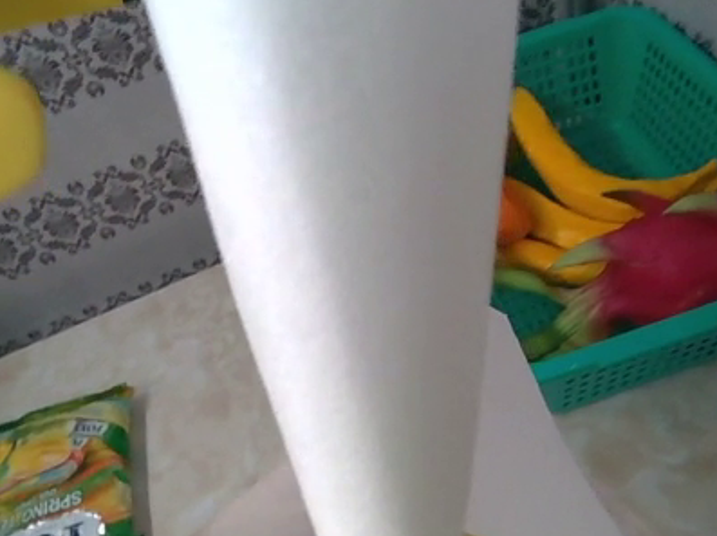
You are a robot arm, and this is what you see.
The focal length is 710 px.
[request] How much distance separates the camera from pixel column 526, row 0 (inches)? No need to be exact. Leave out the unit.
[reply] 27
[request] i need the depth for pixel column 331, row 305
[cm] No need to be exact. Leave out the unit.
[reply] 5
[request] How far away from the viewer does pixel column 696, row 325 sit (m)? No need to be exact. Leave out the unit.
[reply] 0.38
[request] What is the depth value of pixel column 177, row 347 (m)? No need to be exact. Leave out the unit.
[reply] 0.63
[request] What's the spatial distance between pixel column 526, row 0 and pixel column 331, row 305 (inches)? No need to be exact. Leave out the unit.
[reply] 28
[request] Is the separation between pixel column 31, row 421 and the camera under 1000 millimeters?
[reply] yes
